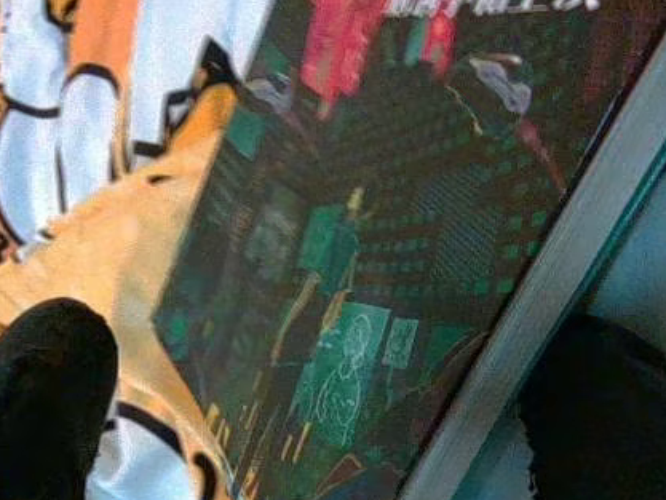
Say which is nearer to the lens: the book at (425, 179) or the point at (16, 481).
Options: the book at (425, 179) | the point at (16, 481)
the point at (16, 481)
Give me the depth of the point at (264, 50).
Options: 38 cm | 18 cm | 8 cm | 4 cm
18 cm
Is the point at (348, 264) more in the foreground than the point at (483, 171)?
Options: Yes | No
No
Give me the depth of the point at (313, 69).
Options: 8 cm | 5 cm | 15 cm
15 cm
